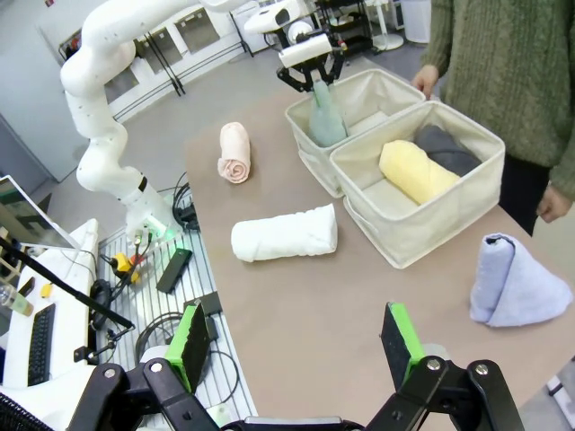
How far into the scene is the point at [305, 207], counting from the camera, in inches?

29.2 in.

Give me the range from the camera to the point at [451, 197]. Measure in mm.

485 mm.

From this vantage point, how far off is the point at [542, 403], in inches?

15.4 in.

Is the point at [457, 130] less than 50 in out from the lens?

Yes.

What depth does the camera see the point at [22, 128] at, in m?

3.010 m.

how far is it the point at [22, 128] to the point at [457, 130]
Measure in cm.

455.0 cm.

